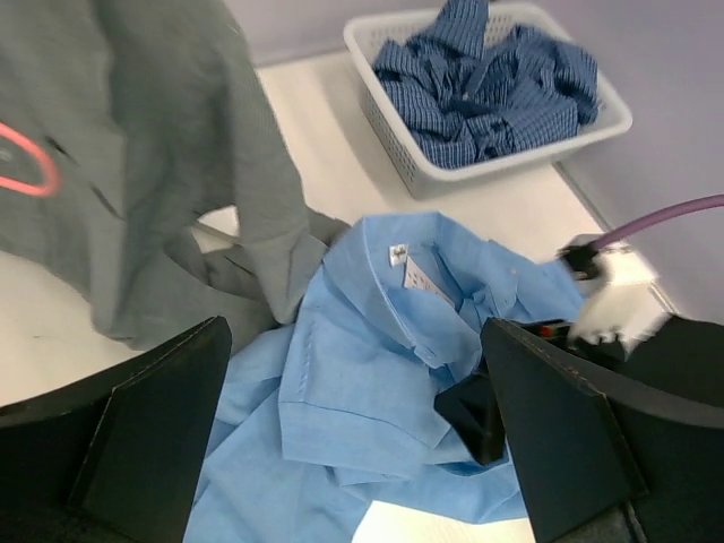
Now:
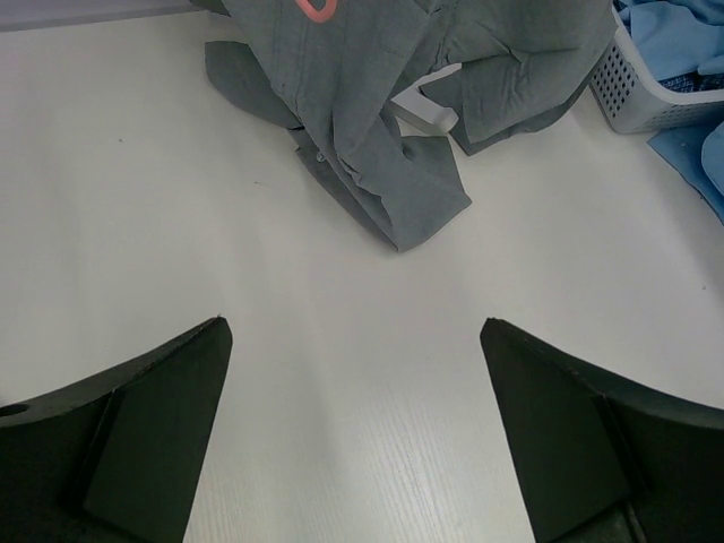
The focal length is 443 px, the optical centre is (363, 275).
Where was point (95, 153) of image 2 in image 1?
out of view
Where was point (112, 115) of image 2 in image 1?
out of view
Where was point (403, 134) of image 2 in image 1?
[207, 250]
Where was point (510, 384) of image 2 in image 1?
on the gripper
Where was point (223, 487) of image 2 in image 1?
out of view
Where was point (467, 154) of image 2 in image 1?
hidden
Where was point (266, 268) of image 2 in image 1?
hidden
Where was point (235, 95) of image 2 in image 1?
[2, 238]
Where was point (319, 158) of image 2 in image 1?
hidden
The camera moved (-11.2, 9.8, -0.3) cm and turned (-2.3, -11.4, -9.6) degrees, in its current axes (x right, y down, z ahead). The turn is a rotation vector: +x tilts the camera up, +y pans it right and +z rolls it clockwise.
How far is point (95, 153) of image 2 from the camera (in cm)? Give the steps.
In image 1: out of view, so can't triangulate
Depth by eye ≈ 47.9 cm
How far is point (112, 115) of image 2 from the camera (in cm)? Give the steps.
In image 1: out of view, so can't triangulate
Depth by eye ≈ 49.9 cm
